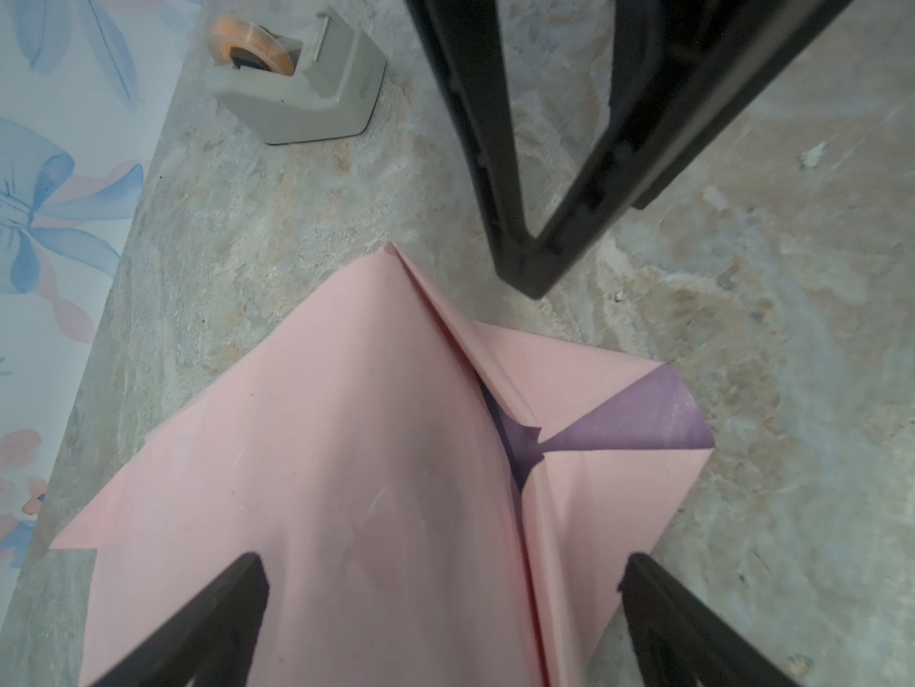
How far is the tape roll from where the fingertips are (cm)? Return JSON.
Answer: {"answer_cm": 28.7}
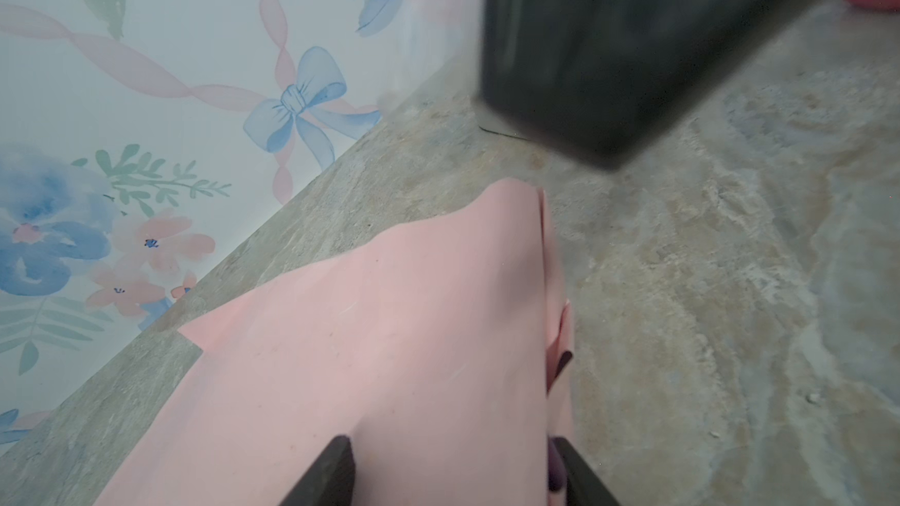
How far is the wrapping paper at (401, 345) from where the fingertips are (cm)? Return JSON.
Answer: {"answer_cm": 3.1}
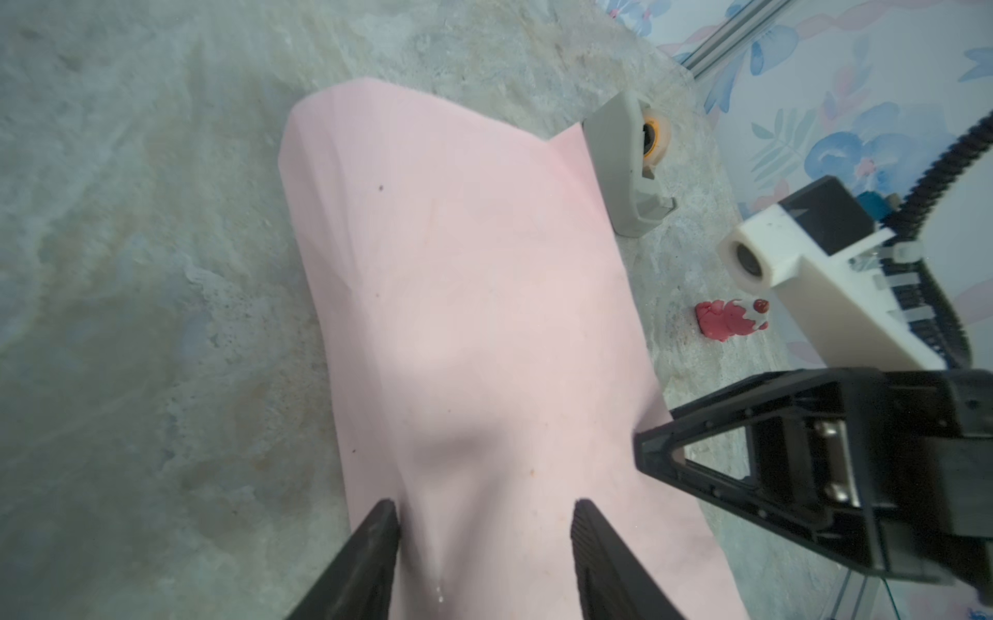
How far is the pink sheet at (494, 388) from where the fingertips are (cm)? Return JSON.
Answer: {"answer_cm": 3.6}
